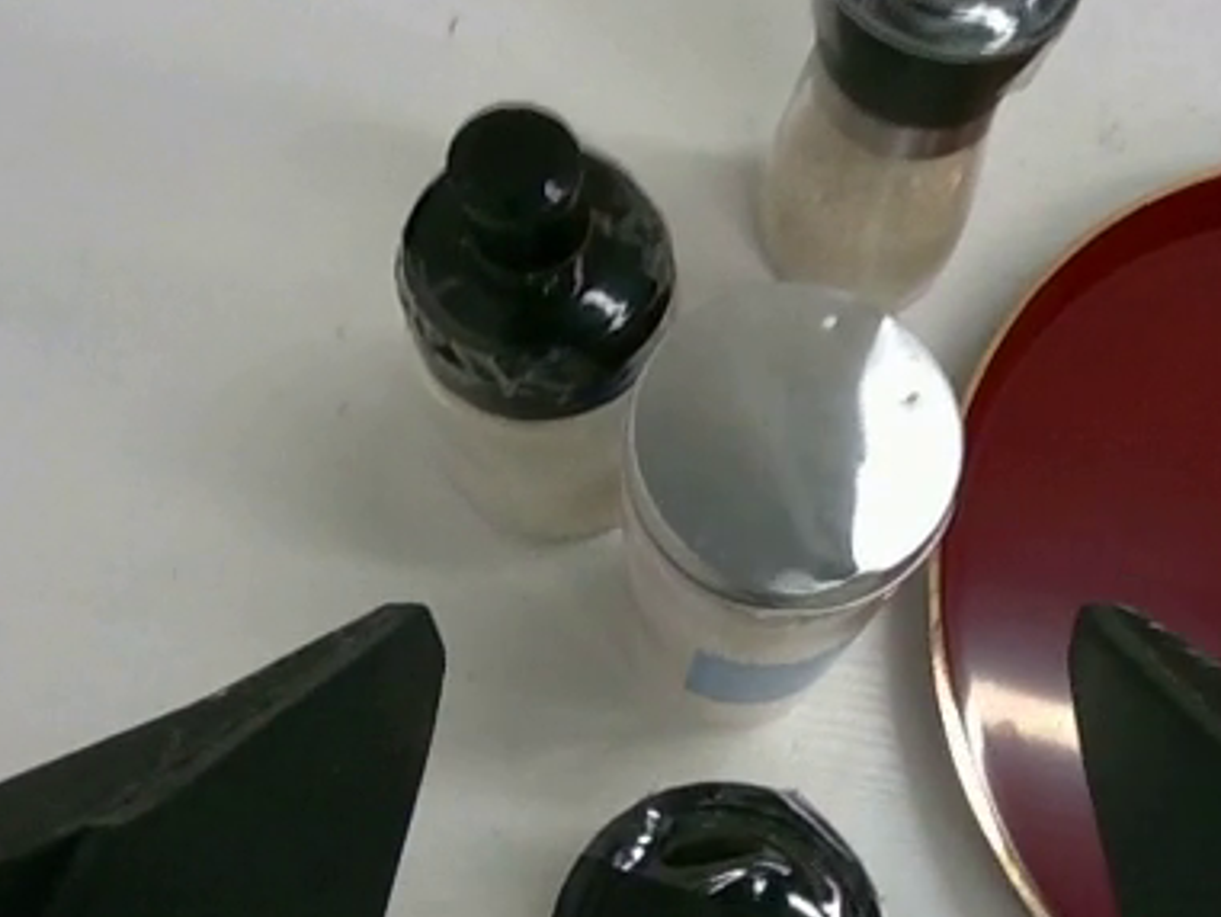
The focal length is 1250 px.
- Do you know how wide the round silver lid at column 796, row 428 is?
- Roughly 5.8 cm.
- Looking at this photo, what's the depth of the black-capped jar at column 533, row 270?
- It's 24.9 cm away.
